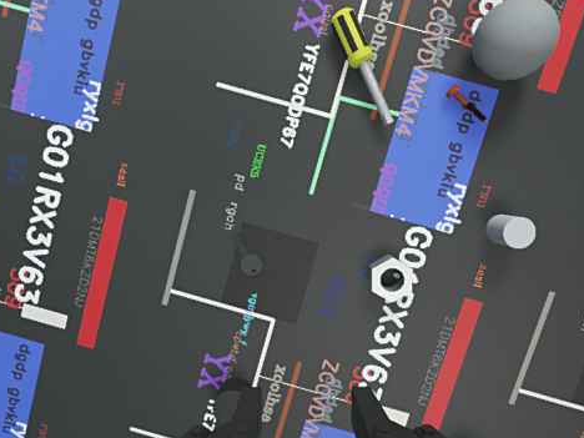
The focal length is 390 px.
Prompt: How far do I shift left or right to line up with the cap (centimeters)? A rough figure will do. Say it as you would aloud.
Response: Left by seven centimetres

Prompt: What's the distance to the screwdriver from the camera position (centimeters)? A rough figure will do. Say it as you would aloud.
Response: Thirty-six centimetres

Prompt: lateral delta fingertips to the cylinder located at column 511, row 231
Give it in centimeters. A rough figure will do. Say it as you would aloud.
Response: Right by twenty centimetres

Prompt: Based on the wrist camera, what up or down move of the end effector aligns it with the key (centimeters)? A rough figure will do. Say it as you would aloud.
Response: Up by two centimetres

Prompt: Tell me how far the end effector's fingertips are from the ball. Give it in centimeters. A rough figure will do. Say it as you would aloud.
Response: Thirty-three centimetres

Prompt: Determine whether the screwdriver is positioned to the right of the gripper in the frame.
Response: Yep

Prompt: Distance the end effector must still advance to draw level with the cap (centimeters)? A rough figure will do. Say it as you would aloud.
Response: Twenty-two centimetres

